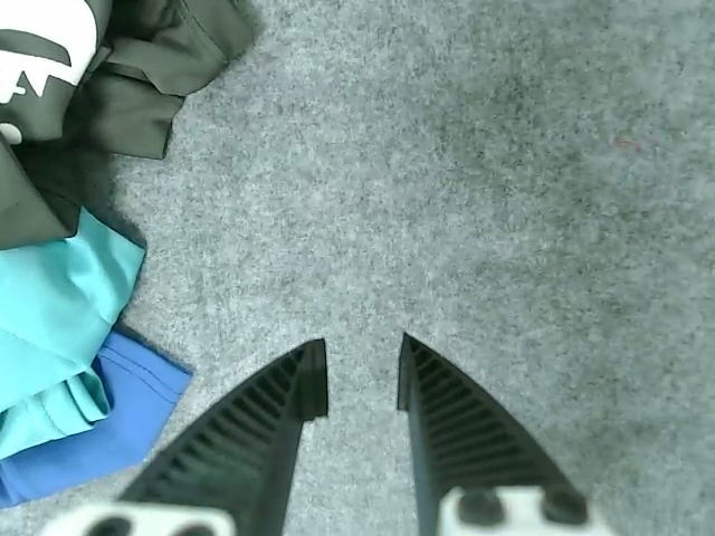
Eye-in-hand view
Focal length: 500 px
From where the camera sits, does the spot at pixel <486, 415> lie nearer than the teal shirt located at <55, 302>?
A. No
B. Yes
B

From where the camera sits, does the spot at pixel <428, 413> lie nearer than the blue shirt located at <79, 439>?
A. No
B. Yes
B

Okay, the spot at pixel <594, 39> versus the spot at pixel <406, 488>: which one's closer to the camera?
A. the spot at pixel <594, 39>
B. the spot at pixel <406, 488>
A

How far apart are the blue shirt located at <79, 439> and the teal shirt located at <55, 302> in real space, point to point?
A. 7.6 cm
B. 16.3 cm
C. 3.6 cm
A

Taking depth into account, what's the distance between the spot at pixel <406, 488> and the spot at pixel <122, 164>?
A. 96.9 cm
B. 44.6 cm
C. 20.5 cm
C

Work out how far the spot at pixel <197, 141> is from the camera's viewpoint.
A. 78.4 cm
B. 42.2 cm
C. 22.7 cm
C

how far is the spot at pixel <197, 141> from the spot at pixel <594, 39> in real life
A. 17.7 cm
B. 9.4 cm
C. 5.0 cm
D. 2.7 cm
A

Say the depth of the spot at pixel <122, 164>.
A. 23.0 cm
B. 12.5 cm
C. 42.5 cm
A

